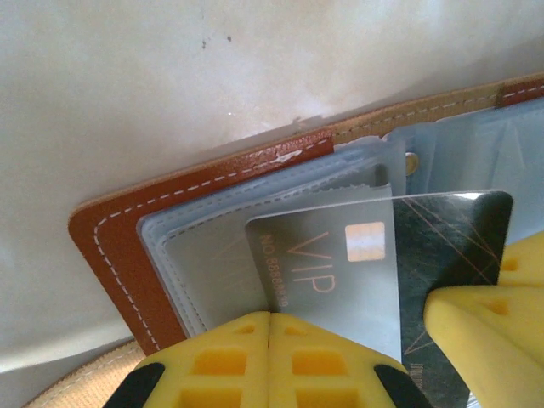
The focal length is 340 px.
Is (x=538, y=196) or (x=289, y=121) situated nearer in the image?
(x=289, y=121)

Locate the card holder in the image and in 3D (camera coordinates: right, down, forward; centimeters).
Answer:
(106, 246), at (-3.2, 0.8, 6.7)

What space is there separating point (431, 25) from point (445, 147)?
29mm

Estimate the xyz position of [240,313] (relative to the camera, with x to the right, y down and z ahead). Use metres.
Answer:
(-0.006, 0.027, 0.084)

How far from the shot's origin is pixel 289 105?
7.0 centimetres

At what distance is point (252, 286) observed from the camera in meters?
0.080

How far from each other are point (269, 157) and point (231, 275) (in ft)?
0.093

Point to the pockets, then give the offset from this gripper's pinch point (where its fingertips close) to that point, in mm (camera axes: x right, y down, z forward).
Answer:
[205, 256], offset (-14, -24, -21)

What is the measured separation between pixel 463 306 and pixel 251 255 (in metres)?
0.048

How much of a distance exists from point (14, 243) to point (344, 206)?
6.6cm

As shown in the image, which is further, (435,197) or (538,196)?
(538,196)

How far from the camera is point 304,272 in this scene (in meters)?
0.079

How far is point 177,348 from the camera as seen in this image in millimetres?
69

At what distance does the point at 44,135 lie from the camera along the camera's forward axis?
57 mm

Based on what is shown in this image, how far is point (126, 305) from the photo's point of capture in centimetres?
7.5

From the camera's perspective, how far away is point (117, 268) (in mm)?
70

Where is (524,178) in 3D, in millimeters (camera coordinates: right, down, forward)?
(68, -7, 87)

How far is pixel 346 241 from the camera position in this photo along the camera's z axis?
0.244 ft
